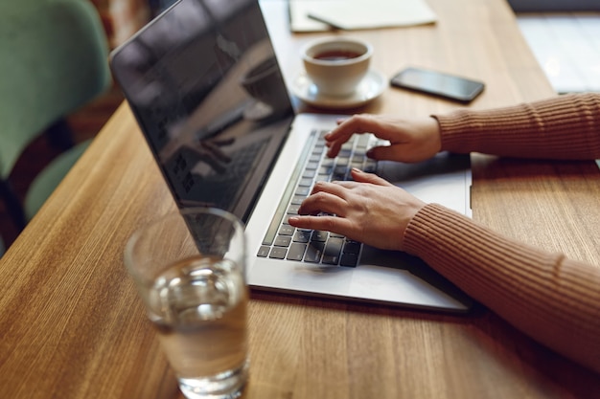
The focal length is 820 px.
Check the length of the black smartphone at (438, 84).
Approximately 0.14 meters.

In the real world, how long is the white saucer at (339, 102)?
Approximately 0.15 meters.

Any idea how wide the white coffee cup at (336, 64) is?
Approximately 0.10 meters.

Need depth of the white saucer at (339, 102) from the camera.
Approximately 1.28 meters.

